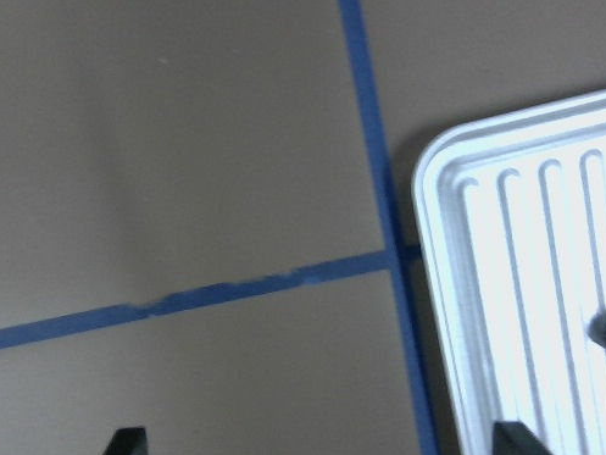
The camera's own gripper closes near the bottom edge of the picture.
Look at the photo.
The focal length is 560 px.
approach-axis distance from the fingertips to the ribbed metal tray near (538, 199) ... 12.0 centimetres
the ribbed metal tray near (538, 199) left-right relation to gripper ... Right
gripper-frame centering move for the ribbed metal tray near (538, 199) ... 11.6 centimetres right, 6.4 centimetres up
